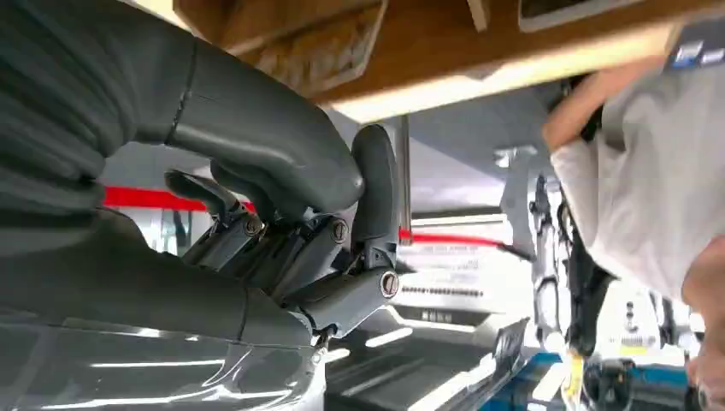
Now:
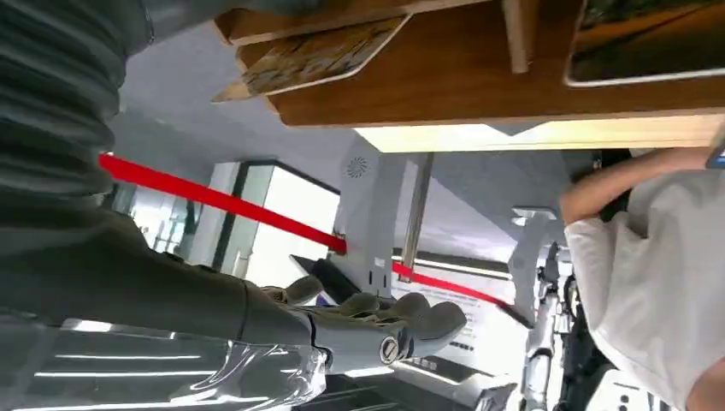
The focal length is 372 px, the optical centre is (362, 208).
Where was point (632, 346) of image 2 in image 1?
[626, 252]
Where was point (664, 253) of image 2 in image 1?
[642, 162]
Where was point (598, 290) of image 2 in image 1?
[588, 210]
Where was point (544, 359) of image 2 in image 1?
[550, 286]
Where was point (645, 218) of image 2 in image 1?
[620, 132]
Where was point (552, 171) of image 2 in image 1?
[526, 108]
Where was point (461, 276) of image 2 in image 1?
[457, 228]
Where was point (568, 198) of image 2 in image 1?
[548, 128]
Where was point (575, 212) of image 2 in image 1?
[556, 140]
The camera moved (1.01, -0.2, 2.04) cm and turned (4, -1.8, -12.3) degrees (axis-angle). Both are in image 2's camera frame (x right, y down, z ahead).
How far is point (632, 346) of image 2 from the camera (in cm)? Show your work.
In image 1: (626, 252)
Lens distortion: small
With the camera's turn undone = (626, 252) rotated by (-4, 1.8, 12.3) degrees = (629, 339)
Parallax in y = 339 - 346 = -7 px, too small to triangulate
Depth by eye ≈ 64.9 cm
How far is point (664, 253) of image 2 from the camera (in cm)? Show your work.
In image 1: (642, 162)
Lens distortion: small
With the camera's turn undone = (642, 162) rotated by (-4, 1.8, 12.3) degrees = (661, 250)
Parallax in x = 661 - 664 = -3 px, too small to triangulate
Depth by eye ≈ 65.1 cm
